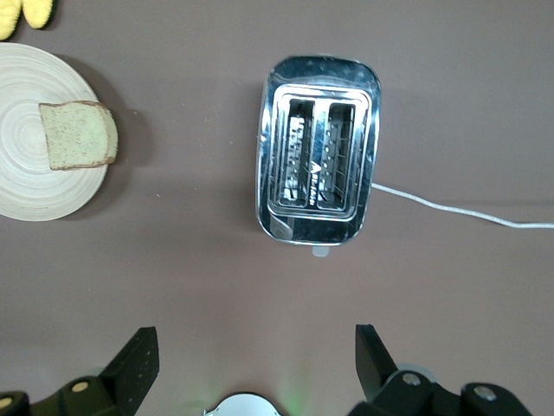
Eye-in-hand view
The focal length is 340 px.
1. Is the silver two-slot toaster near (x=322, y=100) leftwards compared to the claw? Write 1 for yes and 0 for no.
0
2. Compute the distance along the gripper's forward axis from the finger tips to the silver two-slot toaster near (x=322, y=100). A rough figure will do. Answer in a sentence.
Projected onto the approach axis, the distance from the fingertips to the silver two-slot toaster near (x=322, y=100) comes to 11 in.
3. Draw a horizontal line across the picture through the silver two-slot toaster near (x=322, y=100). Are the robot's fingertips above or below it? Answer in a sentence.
The robot's fingertips appear below the silver two-slot toaster near (x=322, y=100) in the picture.
